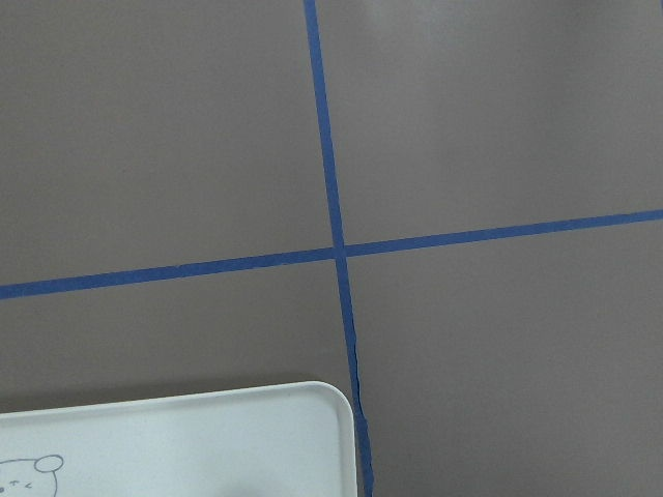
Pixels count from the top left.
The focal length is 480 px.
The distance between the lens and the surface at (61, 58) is 36.7 centimeters.
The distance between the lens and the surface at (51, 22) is 36.7 centimeters.
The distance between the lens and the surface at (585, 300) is 46.8 centimeters.
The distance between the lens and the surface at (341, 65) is 42.1 centimeters.
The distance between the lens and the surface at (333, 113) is 41.7 centimeters.
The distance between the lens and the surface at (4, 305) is 34.8 centimeters.
